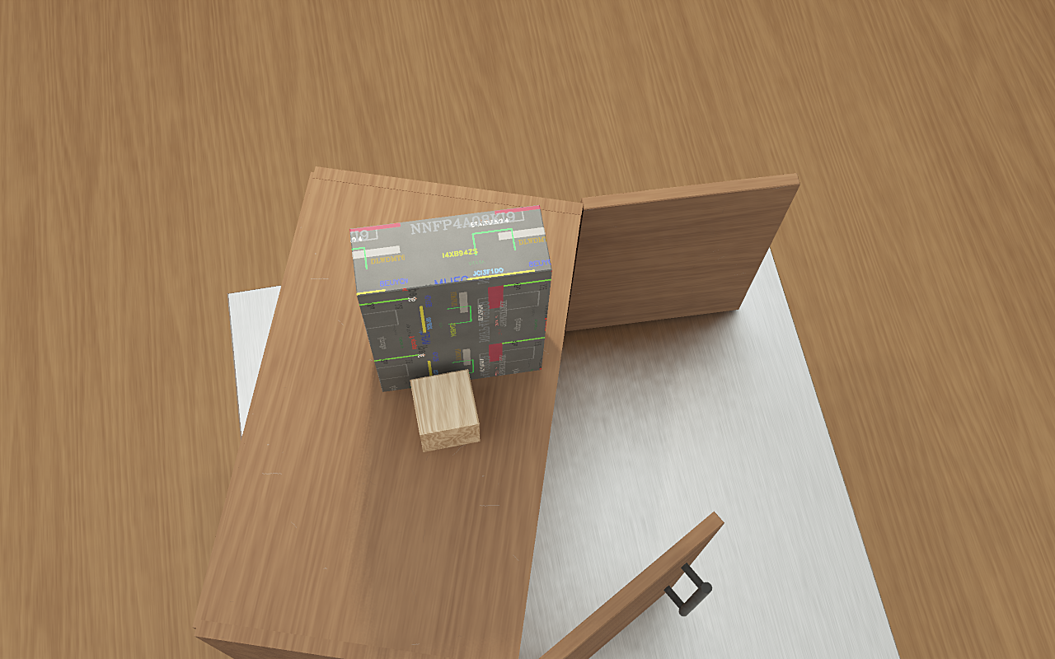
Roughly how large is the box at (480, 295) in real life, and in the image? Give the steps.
Physical size ≈ 14.9 cm
Edge pixels: (361, 311), (550, 287)
Apparent size = √((550 − 361)² + (311 − 287)²) = 191 px
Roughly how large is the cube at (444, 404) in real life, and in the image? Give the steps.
Physical size ≈ 6.6 cm
Edge pixels: (439, 375), (452, 446)
Apparent size = √((452 − 439)² + (446 − 375)²) = 72 px
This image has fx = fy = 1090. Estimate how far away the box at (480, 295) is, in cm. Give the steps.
Depth = focal length × physical size ÷ apparent size = 1090 × 14.9 ÷ 191 = 85.0 cm
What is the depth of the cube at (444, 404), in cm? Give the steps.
Depth = focal length × physical size ÷ apparent size = 1090 × 6.6 ÷ 72 = 99.9 cm
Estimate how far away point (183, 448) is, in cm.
210.8
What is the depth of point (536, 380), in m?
1.023
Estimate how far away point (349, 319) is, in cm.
104.3
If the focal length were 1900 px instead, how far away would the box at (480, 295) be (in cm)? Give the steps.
Depth = focal length × physical size ÷ apparent size = 1900 × 14.9 ÷ 191 = 148.2 cm
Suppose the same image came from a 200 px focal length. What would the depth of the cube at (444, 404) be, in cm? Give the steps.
Depth = focal length × physical size ÷ apparent size = 200 × 6.6 ÷ 72 = 18.3 cm
